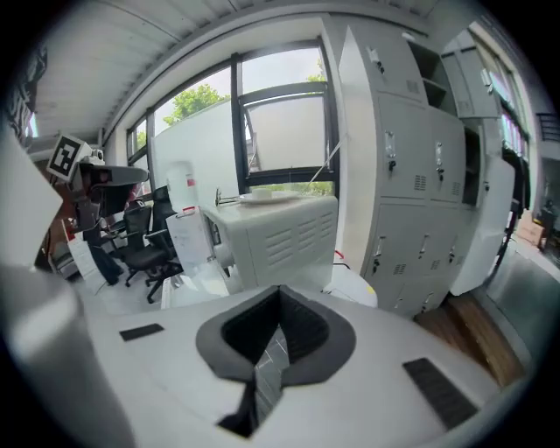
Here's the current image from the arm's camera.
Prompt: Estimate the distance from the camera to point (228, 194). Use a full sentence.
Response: The picture puts point (228, 194) at a depth of 1414 millimeters.

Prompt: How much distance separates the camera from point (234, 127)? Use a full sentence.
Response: From the lens, point (234, 127) is about 1096 millimeters away.

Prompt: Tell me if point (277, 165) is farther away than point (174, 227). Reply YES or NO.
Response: YES

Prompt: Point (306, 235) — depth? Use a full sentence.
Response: The range from the camera to point (306, 235) is 242 millimeters.

